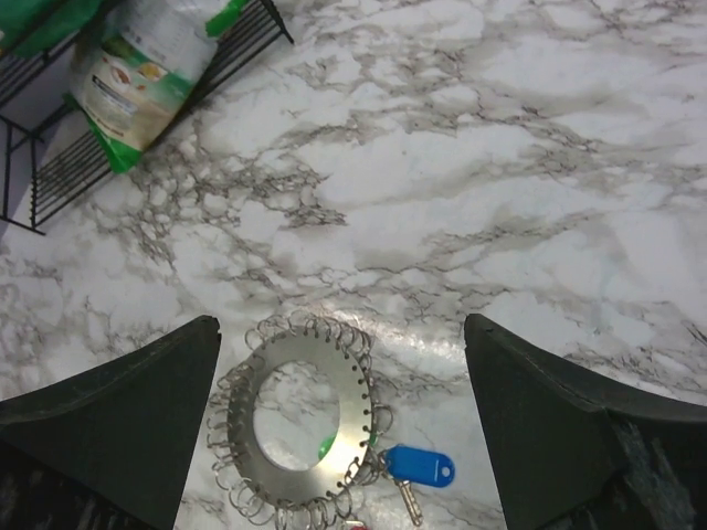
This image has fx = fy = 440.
Operator: The gripper must shift which way to line up with the blue key located at (421, 466), left or right? Tell me briefly.
Robot: The blue key located at (421, 466)? right.
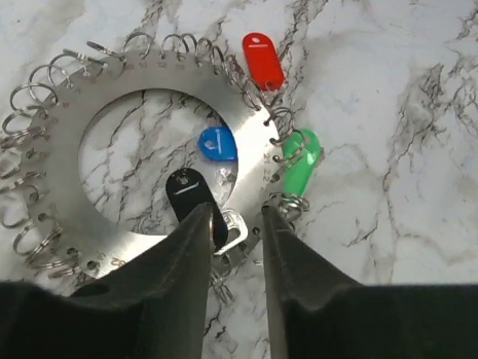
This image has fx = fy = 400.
Operator: The gripper must shift which way to line up with the blue key located at (216, 141), left or right? Tell me briefly.
Robot: The blue key located at (216, 141)? left.
